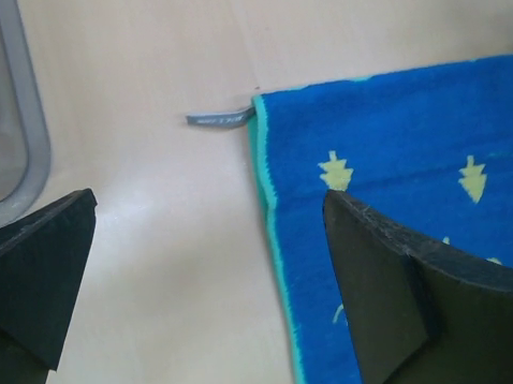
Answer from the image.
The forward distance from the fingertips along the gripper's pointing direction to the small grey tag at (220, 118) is 0.150 metres.
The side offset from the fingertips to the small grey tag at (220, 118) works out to 0.003 metres to the right.
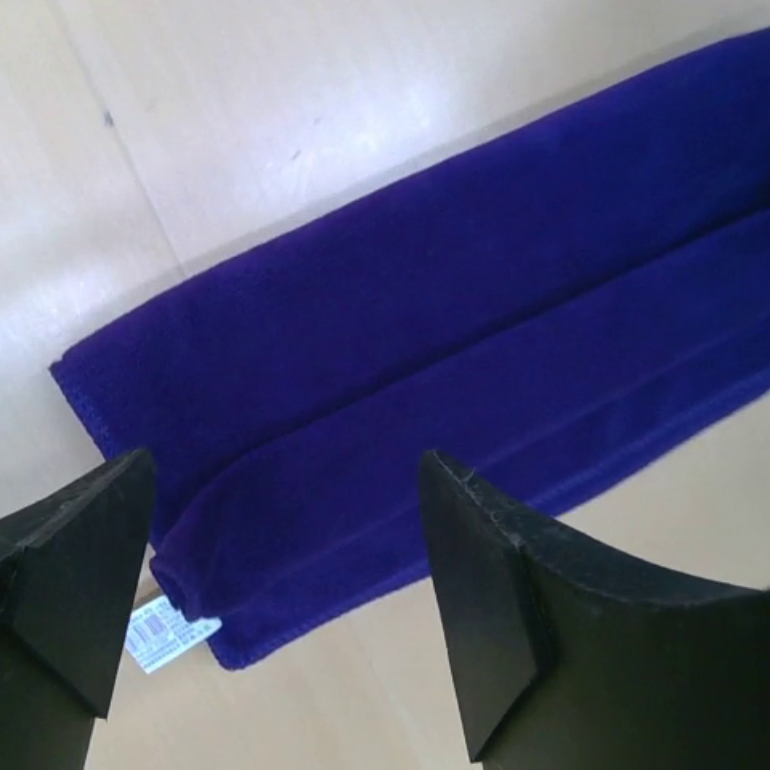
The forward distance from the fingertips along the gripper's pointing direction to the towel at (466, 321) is 0.080 metres.
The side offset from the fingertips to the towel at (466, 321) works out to 0.062 metres to the right.
